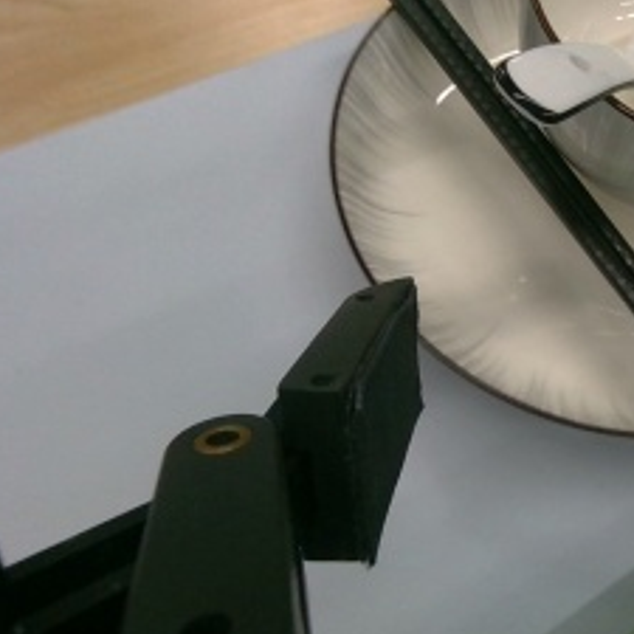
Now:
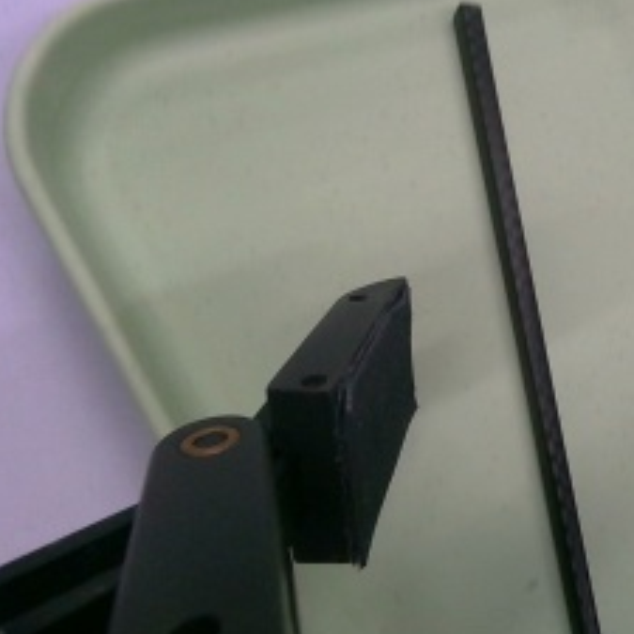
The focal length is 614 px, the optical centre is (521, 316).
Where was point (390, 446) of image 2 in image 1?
on the gripper
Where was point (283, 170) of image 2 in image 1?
out of view
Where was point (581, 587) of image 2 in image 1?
out of view
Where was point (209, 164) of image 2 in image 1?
out of view
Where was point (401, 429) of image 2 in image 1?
on the gripper
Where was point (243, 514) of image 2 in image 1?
on the gripper
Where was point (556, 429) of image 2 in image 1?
out of view
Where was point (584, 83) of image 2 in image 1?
out of view
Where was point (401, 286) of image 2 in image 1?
on the gripper
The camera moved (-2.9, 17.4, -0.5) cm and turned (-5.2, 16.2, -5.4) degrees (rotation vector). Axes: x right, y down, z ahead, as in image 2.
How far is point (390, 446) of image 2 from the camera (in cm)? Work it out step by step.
Match in image 1: it moves with the camera, so can't triangulate
Depth by eye ≈ 8.6 cm
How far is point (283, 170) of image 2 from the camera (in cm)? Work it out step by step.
Match in image 1: out of view, so can't triangulate
Depth by eye ≈ 12.9 cm
